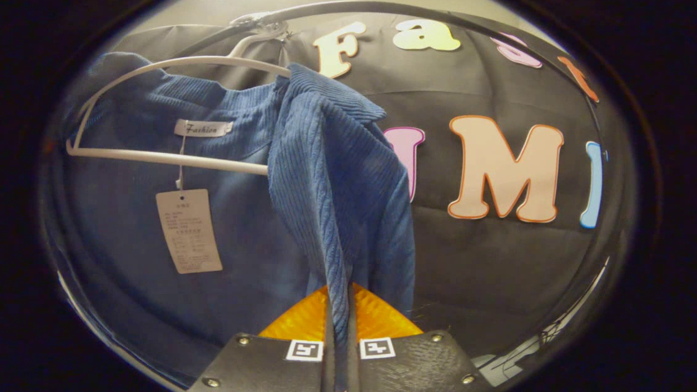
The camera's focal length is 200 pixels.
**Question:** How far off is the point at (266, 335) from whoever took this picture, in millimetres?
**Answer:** approximately 64 millimetres

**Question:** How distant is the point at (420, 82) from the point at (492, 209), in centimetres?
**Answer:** approximately 44.9 centimetres

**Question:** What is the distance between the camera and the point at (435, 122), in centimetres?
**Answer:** approximately 46.3 centimetres

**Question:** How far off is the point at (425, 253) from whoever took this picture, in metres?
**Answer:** approximately 0.513 metres

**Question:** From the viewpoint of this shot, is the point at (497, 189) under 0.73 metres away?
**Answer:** yes

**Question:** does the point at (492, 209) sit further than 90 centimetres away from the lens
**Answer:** no

